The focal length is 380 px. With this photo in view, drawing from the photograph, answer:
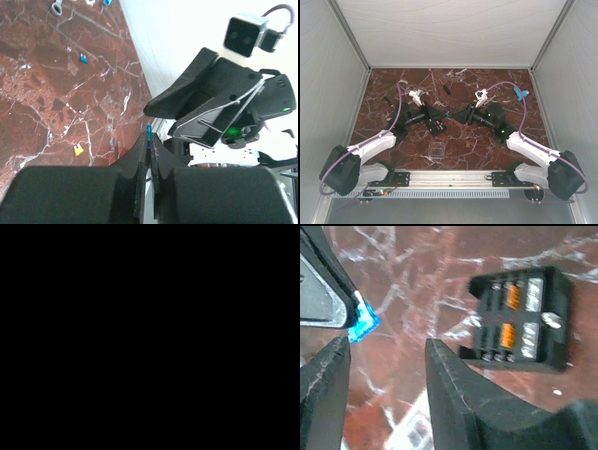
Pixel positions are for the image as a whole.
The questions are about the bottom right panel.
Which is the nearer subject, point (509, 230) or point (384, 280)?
point (509, 230)

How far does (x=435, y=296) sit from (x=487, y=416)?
0.369 meters

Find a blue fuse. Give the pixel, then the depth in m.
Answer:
(363,326), 0.169 m

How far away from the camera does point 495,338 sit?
34.4 cm

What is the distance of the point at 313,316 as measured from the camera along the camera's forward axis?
177 millimetres

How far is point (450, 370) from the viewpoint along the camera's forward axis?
108 millimetres

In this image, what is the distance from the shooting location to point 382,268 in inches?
20.37

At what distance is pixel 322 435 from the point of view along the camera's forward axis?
0.094 meters

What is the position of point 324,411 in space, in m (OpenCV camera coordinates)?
(-0.032, 0.019, 0.096)

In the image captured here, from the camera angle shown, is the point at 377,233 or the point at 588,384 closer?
the point at 588,384

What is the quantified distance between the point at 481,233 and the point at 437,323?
111 millimetres

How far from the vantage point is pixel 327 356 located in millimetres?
117

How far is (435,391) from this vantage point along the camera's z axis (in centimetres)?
11.9

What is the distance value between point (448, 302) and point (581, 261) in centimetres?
14.2

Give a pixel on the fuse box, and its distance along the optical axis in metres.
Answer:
(521, 319), 0.334 metres

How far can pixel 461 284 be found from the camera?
0.420 metres

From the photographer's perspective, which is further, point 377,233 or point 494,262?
point 377,233

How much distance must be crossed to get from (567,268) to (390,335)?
0.219m

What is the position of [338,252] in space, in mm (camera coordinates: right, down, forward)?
(-183, -141, 605)
